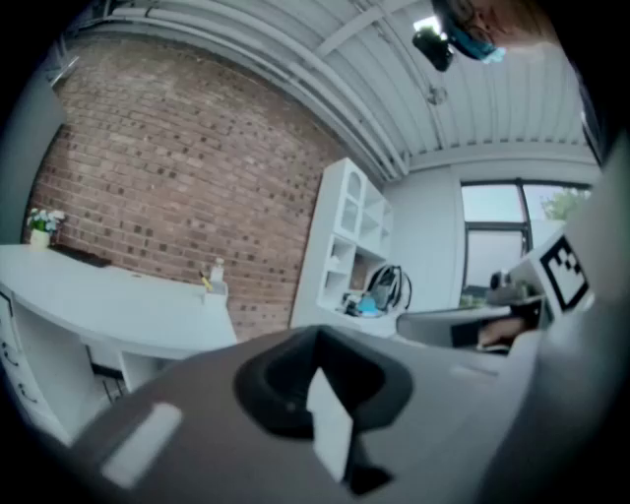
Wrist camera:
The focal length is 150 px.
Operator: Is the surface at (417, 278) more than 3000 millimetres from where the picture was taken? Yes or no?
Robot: No
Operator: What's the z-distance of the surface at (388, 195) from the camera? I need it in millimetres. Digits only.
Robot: 1984
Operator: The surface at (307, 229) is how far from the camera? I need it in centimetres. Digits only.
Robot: 123.5
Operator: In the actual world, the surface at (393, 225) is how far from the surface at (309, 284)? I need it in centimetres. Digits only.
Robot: 142.7
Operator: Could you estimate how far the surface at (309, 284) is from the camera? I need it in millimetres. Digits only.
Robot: 1044
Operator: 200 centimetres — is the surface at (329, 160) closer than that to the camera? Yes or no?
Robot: Yes
